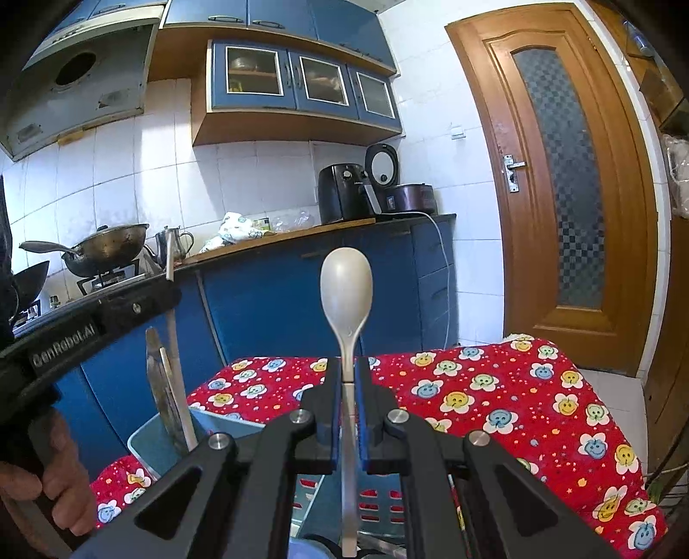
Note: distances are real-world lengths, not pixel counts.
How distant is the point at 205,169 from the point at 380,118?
36.66 inches

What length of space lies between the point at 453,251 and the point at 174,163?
4.777 feet

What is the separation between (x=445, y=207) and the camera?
51.55 inches

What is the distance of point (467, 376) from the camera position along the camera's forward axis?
304mm

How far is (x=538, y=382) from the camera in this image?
24.9 centimetres

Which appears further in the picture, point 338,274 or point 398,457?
point 338,274

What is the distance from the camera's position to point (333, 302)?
0.433ft

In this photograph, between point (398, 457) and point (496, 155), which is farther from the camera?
point (496, 155)

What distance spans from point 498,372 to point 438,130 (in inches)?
53.88

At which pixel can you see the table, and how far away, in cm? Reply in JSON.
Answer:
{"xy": [495, 409], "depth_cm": 23.5}

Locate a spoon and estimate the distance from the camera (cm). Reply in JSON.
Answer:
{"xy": [347, 291], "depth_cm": 13.1}

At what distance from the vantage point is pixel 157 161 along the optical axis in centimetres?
79.4

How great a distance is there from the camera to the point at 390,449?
69 millimetres

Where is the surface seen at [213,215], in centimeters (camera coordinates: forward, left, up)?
(100.3, 56.8, 36.2)

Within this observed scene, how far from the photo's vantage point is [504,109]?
0.829m

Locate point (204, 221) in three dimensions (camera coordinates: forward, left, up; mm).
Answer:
(978, 600, 329)

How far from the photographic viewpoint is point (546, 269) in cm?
96.2

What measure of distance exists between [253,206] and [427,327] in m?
1.002

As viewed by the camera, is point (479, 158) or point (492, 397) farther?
point (479, 158)
